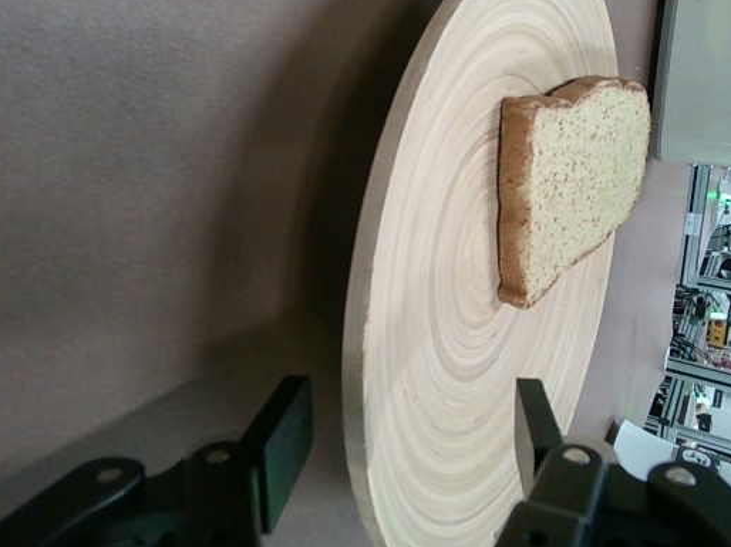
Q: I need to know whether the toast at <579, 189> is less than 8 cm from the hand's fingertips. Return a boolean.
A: false
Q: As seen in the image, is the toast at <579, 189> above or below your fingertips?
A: above
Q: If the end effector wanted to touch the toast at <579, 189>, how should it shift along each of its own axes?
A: 8.8 cm right / 6.4 cm up / 16.5 cm forward
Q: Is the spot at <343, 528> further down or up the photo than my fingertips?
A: down
